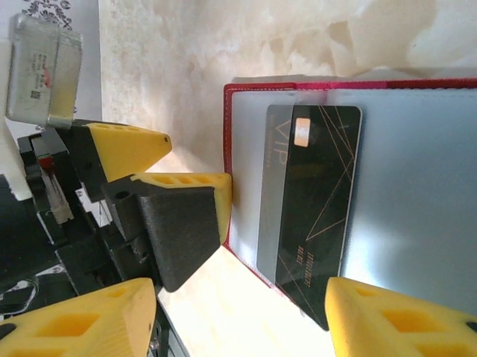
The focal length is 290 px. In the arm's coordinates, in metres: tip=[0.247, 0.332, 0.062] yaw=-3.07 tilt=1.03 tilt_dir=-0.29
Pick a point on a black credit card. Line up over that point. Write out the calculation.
Black credit card: pixel (320, 224)
Spot straight below the gripper: (330, 262)
Error right in the image ~ -0.005 m
Error up in the image ~ 0.013 m
Image right, in the arm's axes = (cos(yaw), sin(yaw)) = (cos(-3.07), sin(-3.07)) = (-0.997, -0.072)
Image up, in the arm's axes = (-sin(yaw), cos(yaw)) = (0.072, -0.997)
Move = error right * image right + error up * image up = -0.005 * (-0.997, -0.072) + 0.013 * (0.072, -0.997) = (0.006, -0.013) m
Goal = tip + move = (0.247, 0.332) + (0.006, -0.013) = (0.253, 0.319) m
Length of the move = sqrt(0.006**2 + (-0.013)**2) = 0.014 m
Lined up to begin with (within 0.02 m)? 0.014 < 0.02, so yes
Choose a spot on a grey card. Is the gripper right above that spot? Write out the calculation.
Grey card: pixel (269, 200)
Spot straight below the gripper: (330, 262)
Error right in the image ~ -0.039 m
Error up in the image ~ 0.018 m
Image right, in the arm's axes = (cos(yaw), sin(yaw)) = (cos(-3.07), sin(-3.07)) = (-0.997, -0.072)
Image up, in the arm's axes = (-sin(yaw), cos(yaw)) = (0.072, -0.997)
Move = error right * image right + error up * image up = -0.039 * (-0.997, -0.072) + 0.018 * (0.072, -0.997) = (0.040, -0.015) m
Goal = tip + move = (0.247, 0.332) + (0.040, -0.015) = (0.287, 0.317) m
Length of the move = sqrt(0.040**2 + (-0.015)**2) = 0.043 m
Lined up (within 0.02 m)? 0.043 >= 0.02, so no
